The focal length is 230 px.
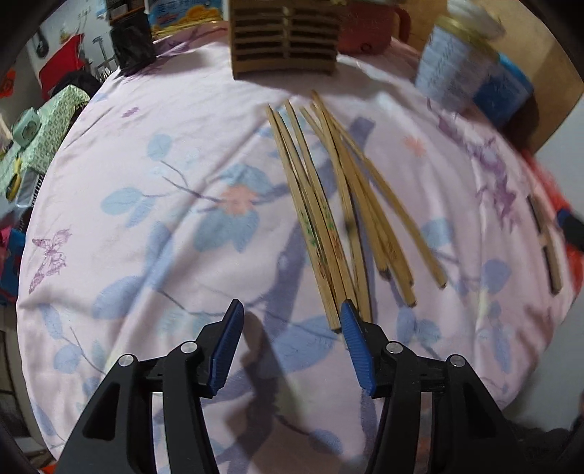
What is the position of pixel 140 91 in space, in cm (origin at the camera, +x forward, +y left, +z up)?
(21.1, 22.6, 23.1)

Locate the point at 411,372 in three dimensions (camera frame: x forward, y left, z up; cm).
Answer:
(6.1, -4.1, -4.3)

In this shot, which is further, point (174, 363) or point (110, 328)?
point (110, 328)

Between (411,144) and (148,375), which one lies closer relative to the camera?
(148,375)

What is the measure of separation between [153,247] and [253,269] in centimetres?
7.5

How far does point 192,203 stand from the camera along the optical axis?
5.95 inches

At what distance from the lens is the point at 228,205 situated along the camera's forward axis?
154 mm

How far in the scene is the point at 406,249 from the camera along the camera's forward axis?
0.516 feet

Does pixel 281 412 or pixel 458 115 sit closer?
pixel 281 412

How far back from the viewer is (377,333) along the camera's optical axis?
88 mm

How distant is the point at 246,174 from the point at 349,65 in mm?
295

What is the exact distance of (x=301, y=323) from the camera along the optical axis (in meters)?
0.130

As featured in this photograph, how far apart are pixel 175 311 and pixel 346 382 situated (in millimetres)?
114

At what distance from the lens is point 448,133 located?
0.787ft

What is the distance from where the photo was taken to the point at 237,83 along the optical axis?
220mm

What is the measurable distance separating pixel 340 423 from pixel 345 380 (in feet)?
0.099

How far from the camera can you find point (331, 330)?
130mm

